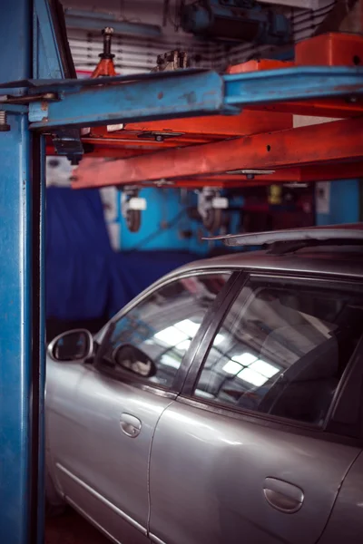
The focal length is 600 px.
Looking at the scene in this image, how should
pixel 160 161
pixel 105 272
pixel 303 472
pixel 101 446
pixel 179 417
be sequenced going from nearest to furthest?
1. pixel 303 472
2. pixel 179 417
3. pixel 101 446
4. pixel 160 161
5. pixel 105 272

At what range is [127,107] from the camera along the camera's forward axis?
5.49 ft

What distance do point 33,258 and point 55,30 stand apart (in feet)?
2.45

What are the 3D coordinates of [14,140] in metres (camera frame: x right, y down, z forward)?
(-0.54, -0.42, 1.93)

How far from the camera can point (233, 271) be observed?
2416 mm

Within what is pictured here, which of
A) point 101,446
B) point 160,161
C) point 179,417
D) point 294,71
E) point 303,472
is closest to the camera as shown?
point 294,71

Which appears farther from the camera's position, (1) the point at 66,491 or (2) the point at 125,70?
(2) the point at 125,70

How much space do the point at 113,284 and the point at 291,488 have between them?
5823 millimetres

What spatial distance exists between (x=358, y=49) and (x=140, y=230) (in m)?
7.07

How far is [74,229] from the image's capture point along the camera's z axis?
7824 millimetres

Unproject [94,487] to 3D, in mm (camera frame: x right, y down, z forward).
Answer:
(-406, 1009, 2826)

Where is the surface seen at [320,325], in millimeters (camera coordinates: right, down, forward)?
(518, 201, 2244)

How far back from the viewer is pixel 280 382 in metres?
2.15

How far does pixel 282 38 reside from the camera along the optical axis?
275 inches

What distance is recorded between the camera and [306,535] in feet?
5.78

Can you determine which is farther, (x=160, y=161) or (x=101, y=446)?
(x=160, y=161)

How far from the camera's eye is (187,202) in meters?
8.77

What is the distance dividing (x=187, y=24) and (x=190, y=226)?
3.04m

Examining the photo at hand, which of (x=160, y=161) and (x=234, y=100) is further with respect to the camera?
(x=160, y=161)

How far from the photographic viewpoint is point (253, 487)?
1.94 meters

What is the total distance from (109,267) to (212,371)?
5322 millimetres

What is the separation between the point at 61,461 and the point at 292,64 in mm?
2289

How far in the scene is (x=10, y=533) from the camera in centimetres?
201
